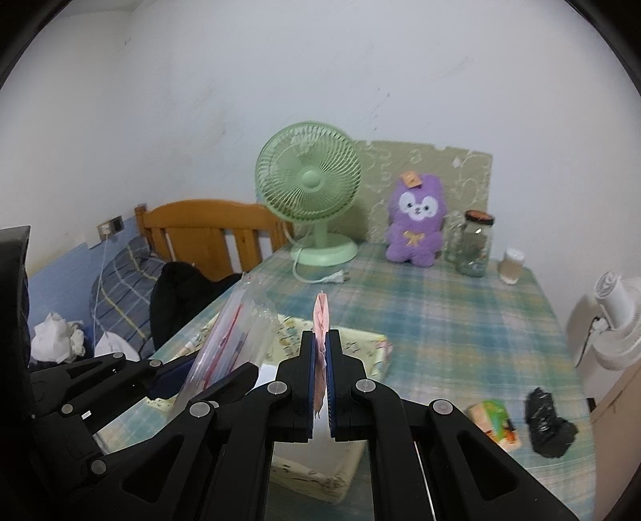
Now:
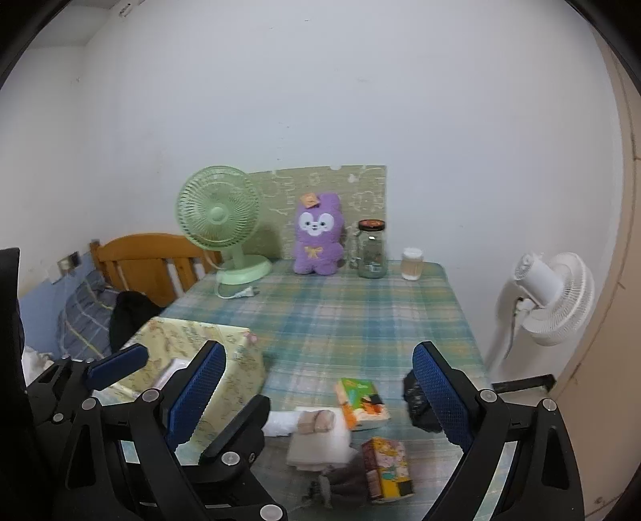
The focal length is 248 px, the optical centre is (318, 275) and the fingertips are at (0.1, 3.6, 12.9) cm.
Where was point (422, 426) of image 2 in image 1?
[543, 452]
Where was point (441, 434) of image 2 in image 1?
[556, 460]
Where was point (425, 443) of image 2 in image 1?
[542, 470]
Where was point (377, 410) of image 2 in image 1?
[514, 438]
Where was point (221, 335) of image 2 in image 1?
[341, 341]
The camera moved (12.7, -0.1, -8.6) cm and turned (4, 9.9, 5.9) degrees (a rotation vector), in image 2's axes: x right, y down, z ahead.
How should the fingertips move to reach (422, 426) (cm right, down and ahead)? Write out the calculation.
Match in image 1: (543, 452)
Lens distortion: too large to triangulate
Depth by eye ≈ 25.1 cm
Right of the camera ≈ 13.1 cm
Down from the camera ≈ 19.1 cm
Offset = (right, down, depth) - fingertips = (13.1, 19.1, 25.1) - (0.1, 3.6, 12.9) = (13.0, 15.5, 12.2) cm
Between the fingers? no
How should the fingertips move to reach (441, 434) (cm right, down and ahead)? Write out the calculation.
Match in image 1: (556, 460)
Lens distortion: too large to triangulate
Depth by eye ≈ 24.1 cm
Right of the camera ≈ 15.8 cm
Down from the camera ≈ 20.5 cm
Offset = (right, down, depth) - fingertips = (15.8, 20.5, 24.1) - (0.1, 3.6, 12.9) = (15.7, 16.9, 11.2) cm
Between the fingers? no
